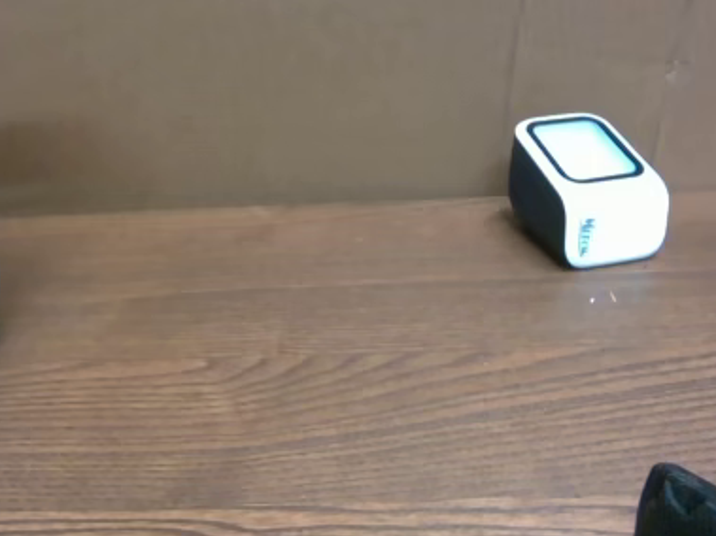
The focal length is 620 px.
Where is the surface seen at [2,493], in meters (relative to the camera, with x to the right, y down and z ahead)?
(-0.183, 0.117, 0.298)

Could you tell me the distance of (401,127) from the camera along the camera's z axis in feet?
1.98

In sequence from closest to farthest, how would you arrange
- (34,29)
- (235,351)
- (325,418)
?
(325,418) → (235,351) → (34,29)

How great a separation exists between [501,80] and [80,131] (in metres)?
0.41

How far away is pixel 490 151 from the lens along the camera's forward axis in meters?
0.62

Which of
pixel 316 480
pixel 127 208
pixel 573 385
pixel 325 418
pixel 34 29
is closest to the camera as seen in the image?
pixel 316 480

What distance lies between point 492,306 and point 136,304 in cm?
26.6

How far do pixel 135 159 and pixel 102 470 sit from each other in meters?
0.38

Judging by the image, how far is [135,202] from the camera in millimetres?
629

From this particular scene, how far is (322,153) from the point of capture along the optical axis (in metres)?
0.61

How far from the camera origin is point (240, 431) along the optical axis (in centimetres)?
34.0

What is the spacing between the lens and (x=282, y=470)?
1.035 feet

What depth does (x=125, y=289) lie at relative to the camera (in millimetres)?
479

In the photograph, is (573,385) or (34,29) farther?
(34,29)

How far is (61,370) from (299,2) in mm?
370

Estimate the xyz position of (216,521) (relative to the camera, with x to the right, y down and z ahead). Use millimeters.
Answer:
(-68, 122, 286)

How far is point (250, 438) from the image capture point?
0.34m

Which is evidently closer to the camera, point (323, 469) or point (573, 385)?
point (323, 469)

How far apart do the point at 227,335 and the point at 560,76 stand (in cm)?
39.1

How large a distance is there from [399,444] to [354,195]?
348 millimetres

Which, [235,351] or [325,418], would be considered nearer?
[325,418]

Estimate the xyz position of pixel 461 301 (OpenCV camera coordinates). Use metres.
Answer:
(0.075, 0.025, 0.461)

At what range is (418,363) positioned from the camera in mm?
395
